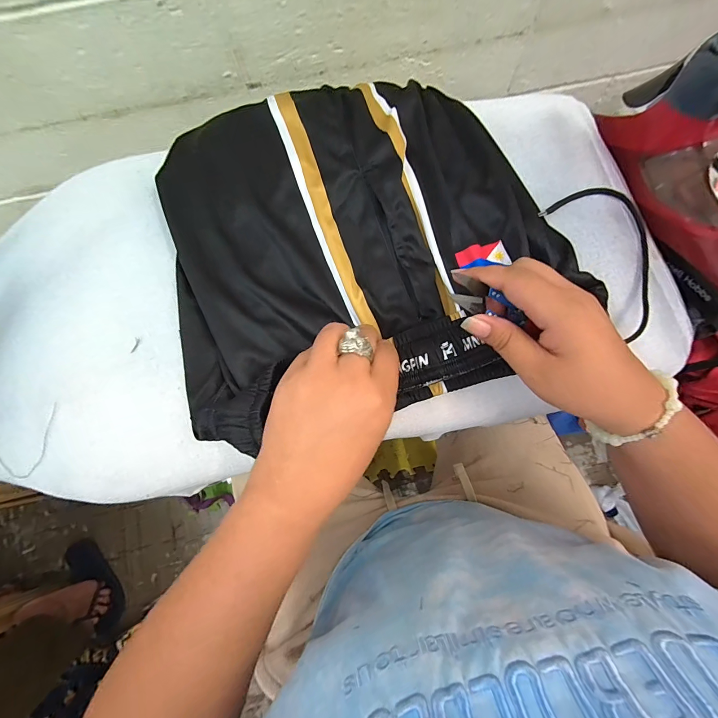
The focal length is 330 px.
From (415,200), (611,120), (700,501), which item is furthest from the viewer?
(611,120)

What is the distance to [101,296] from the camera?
29.9 centimetres

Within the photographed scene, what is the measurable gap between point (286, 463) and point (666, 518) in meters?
0.265

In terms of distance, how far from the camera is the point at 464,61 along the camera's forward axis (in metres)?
0.483

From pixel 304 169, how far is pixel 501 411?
0.892 ft

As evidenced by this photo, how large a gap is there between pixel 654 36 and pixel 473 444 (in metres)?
0.683

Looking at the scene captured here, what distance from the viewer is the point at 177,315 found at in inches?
11.31

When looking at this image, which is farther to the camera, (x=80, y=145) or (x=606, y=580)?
(x=80, y=145)

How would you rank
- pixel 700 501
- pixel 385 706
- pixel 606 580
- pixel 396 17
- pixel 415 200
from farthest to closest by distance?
pixel 396 17 → pixel 415 200 → pixel 700 501 → pixel 606 580 → pixel 385 706

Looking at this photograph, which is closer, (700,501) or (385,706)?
(385,706)

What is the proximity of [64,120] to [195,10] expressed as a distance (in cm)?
23.4

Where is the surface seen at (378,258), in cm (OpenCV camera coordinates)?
(1.7, -8.6, 28.3)

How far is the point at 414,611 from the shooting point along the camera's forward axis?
0.180 m

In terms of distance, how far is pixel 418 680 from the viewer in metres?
0.143

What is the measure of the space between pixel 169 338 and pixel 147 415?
67mm

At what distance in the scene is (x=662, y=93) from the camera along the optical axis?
296 mm

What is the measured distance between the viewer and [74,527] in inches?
37.91

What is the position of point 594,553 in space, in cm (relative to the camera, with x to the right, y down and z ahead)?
(15.3, 12.6, 21.5)

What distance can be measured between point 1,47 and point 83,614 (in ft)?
3.814

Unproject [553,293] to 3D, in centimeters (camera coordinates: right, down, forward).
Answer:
(12.3, -4.2, 20.9)

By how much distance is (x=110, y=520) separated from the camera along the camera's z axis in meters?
0.938

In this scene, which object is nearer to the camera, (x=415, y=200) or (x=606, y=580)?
(x=606, y=580)

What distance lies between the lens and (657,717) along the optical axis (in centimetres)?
12.3
